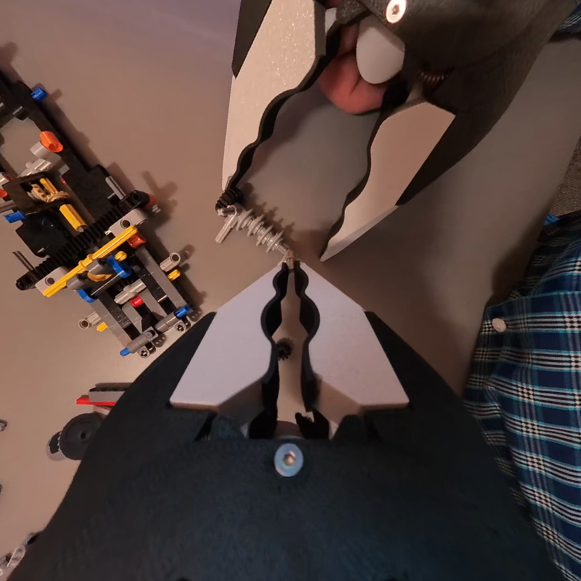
The point at (x=243, y=402) has a depth from the camera of 67 millimeters.
The point at (x=475, y=211) has a depth from the camera of 180 millimeters.
The point at (x=542, y=520) has a depth from the camera of 140 millimeters.
The point at (x=30, y=236) has a depth from the camera of 160 millimeters.
